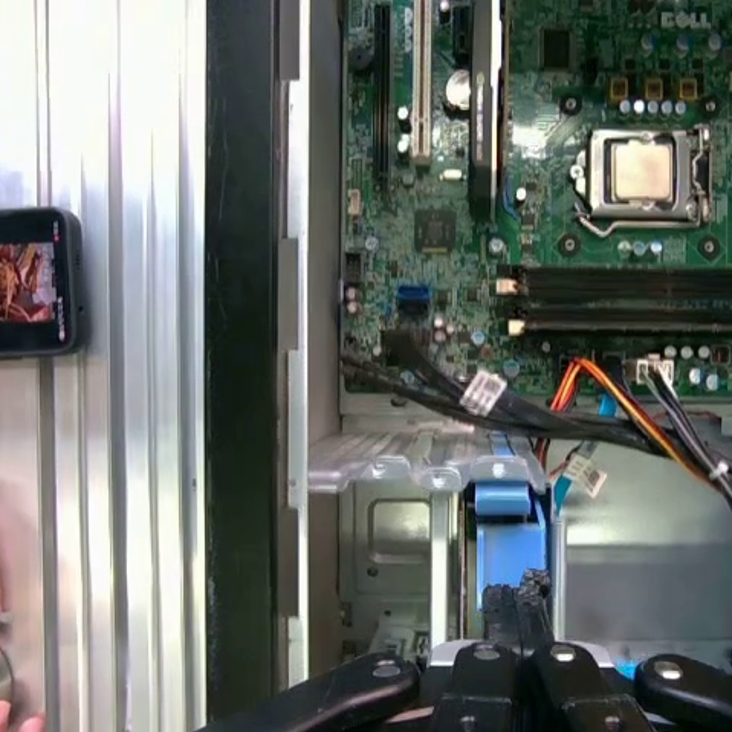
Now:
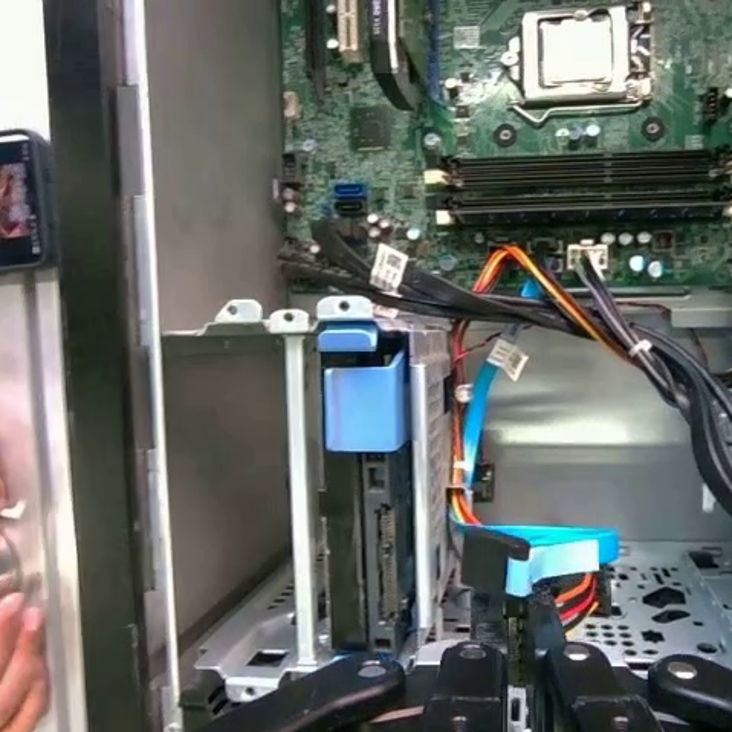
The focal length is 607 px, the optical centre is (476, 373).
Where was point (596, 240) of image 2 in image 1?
[661, 354]
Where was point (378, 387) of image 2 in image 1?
[528, 545]
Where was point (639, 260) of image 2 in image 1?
[697, 372]
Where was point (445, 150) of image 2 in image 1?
[510, 256]
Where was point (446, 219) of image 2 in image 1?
[518, 329]
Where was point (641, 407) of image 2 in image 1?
[687, 508]
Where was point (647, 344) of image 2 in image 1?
[724, 467]
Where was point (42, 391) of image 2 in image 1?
[54, 483]
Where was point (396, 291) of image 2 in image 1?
[487, 413]
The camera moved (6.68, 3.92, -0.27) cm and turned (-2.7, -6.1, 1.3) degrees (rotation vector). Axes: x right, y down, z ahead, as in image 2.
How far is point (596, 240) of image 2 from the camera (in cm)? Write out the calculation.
Same point in image 1: (661, 354)
Lens distortion: small
With the camera's turn undone = (661, 354) rotated by (2.7, 6.1, -1.3) degrees = (734, 319)
Disparity in x = 734 - 596 = 138 px
Pixels from centre = 734 - 476 = 258 px
Depth = (focal length × move right - pixels from centre × move ahead) / disparity = (607 × 6.68 - 258 × (-0.27)) / 138 = (4054.76 - (-69.66)) / 138 = 4124.42 / 138 = 29.9 cm
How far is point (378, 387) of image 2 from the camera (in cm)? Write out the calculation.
Same point in image 1: (528, 545)
Lens distortion: small
With the camera's turn undone = (528, 545) rotated by (2.7, 6.1, -1.3) degrees = (597, 515)
Disparity in x = 597 - 378 = 219 px
Pixels from centre = 597 - 476 = 121 px
Depth = (focal length × move right - pixels from centre × move ahead) / disparity = (607 × 6.68 - 121 × (-0.27)) / 219 = (4054.76 - (-32.67)) / 219 = 4087.43 / 219 = 18.7 cm
